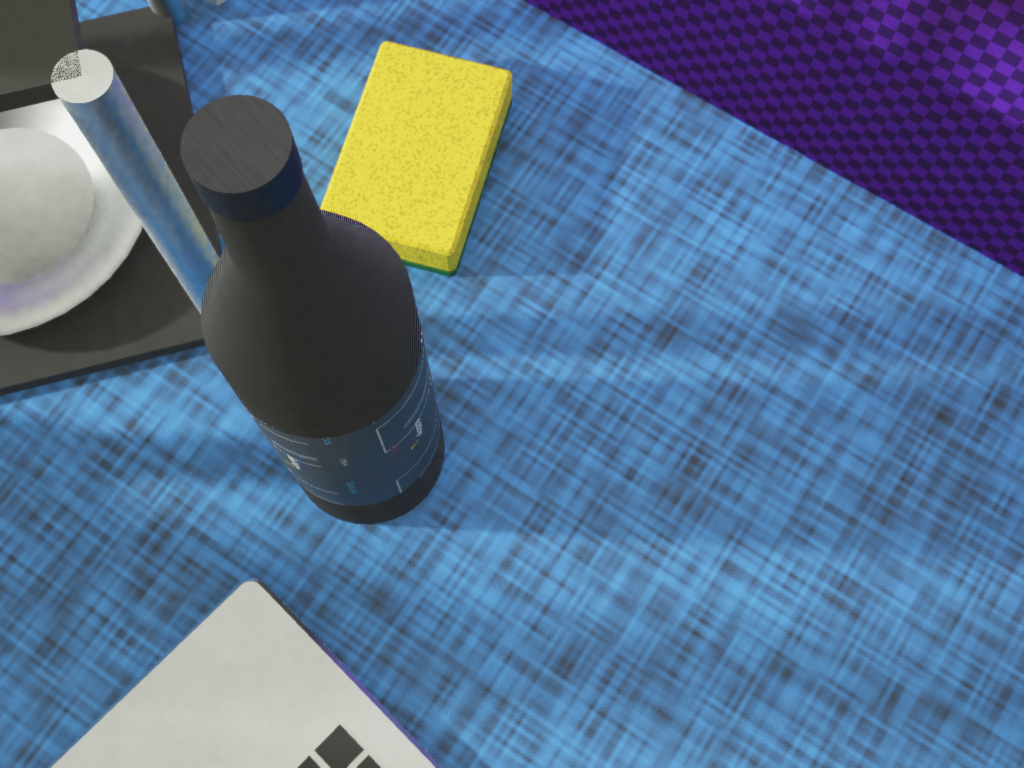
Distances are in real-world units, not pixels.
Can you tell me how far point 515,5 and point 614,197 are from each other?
0.436 feet

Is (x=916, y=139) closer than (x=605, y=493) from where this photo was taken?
No

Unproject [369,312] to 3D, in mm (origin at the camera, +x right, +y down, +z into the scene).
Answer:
(-48, -24, 412)

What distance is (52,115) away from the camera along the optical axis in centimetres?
65.7

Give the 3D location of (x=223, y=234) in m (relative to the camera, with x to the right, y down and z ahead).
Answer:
(-0.084, -0.044, 0.358)

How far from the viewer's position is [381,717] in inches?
22.06

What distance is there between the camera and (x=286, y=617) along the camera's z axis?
57.5cm

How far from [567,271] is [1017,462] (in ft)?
0.803

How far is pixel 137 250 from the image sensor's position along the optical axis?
640 millimetres

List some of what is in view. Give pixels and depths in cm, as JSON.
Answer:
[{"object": "bottle", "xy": [312, 322], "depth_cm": 39.7}]

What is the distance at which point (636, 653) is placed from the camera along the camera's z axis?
58.1 centimetres

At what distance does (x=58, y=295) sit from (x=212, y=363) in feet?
0.271

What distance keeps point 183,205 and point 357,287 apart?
126 mm

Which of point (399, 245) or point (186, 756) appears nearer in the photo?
point (186, 756)

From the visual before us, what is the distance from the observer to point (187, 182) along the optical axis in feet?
2.143

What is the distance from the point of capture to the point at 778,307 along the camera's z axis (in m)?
0.637

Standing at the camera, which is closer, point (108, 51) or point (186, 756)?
point (186, 756)

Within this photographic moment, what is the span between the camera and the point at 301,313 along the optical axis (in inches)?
15.46
